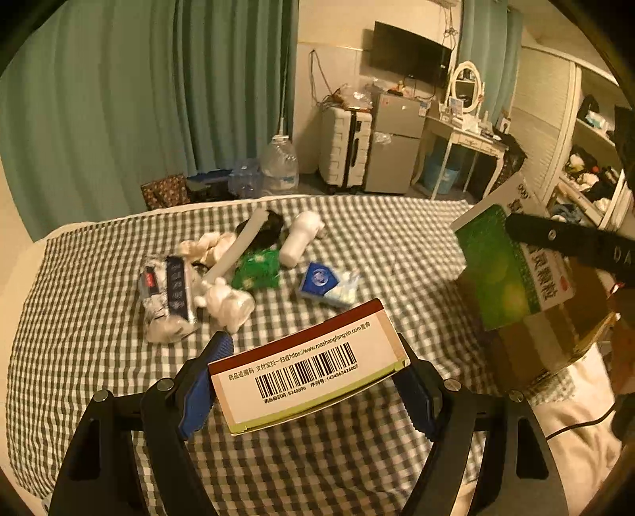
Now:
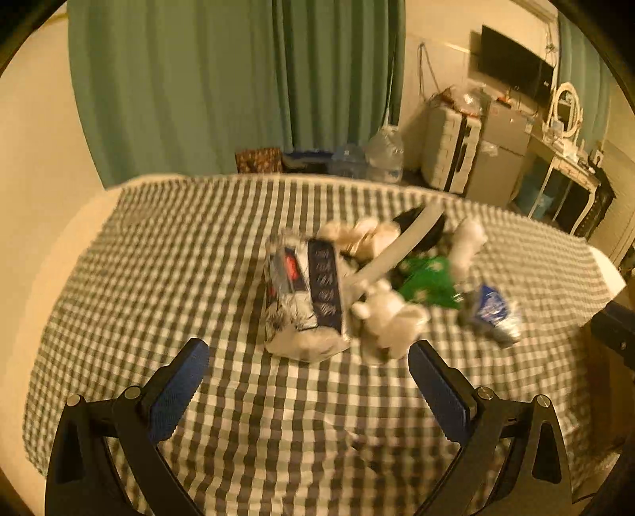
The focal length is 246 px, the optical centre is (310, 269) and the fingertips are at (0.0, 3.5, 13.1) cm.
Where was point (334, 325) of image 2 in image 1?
[183, 315]
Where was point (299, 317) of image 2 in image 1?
[154, 311]
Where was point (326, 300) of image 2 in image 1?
[178, 298]
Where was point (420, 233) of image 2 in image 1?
[251, 236]
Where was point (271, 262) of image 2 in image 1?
[140, 280]
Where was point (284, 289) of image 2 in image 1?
[145, 295]
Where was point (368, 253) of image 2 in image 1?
[212, 260]
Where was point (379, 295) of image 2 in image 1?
[211, 288]
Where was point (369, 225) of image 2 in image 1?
[210, 238]
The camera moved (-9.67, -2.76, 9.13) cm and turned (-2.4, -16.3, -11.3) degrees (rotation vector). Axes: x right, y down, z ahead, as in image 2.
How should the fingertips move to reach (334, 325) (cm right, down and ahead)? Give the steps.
Same point in image 1: (183, 315)
Lens distortion: too large to triangulate
Depth by eye ≈ 18.6 cm
Right of the camera = (x - centre x) × depth / focal length = (334 - 310) × 18.6 / 246 = 1.8 cm
Down from the camera = (y - centre y) × depth / focal length = (325 - 269) × 18.6 / 246 = 4.2 cm
Offset = (right, down, depth) - fingertips = (1.8, 4.2, 18.6) - (0.0, 3.5, 13.1) = (1.8, 0.7, 5.5) cm
Between the fingers? no
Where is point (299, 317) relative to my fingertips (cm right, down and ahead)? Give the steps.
Same point in image 1: (154, 311)
Lens distortion: too large to triangulate
Depth by eye ≈ 18.2 cm
Right of the camera = (x - centre x) × depth / focal length = (299 - 310) × 18.2 / 246 = -0.8 cm
Down from the camera = (y - centre y) × depth / focal length = (317 - 269) × 18.2 / 246 = 3.6 cm
Offset = (right, down, depth) - fingertips = (-0.8, 3.6, 18.2) - (0.0, 3.5, 13.1) = (-0.8, 0.1, 5.1) cm
Between the fingers? no
